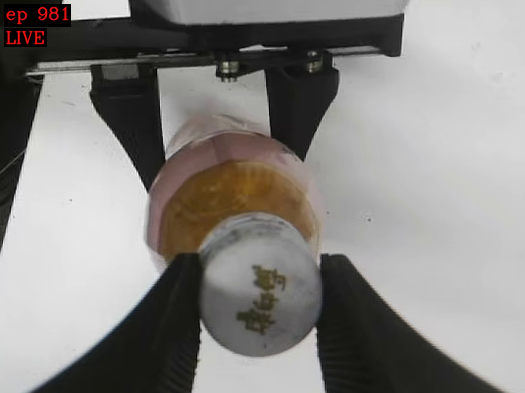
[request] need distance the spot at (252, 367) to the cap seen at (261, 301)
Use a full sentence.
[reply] The spot at (252, 367) and the cap seen at (261, 301) sit about 26.1 cm from each other.
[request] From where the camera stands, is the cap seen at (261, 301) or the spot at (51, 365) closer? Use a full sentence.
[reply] When the cap seen at (261, 301) and the spot at (51, 365) are compared by distance to the camera, the closer is the cap seen at (261, 301).
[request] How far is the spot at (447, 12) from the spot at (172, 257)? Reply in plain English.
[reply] Straight-line distance, the spot at (447, 12) to the spot at (172, 257): 27.3 cm.
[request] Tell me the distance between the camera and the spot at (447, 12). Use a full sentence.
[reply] The distance from the camera to the spot at (447, 12) is 32.3 cm.
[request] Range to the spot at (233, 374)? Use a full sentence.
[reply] The depth of the spot at (233, 374) is 34.5 cm.
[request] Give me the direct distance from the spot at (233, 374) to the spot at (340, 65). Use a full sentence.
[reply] In the real scene, the spot at (233, 374) and the spot at (340, 65) are separated by 22.7 cm, point to point.
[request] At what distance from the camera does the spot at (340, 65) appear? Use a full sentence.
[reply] The spot at (340, 65) has a depth from the camera of 32.0 cm.
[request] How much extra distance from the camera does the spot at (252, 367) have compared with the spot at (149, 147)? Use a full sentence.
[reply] The spot at (252, 367) is more remote from the camera than the spot at (149, 147) by 15.5 cm.
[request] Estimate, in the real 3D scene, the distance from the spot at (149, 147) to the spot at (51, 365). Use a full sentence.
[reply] The distance of the spot at (149, 147) from the spot at (51, 365) is about 21.0 cm.
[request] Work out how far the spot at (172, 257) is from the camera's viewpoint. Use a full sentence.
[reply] By my estimate, the spot at (172, 257) is 14.5 cm from the camera.
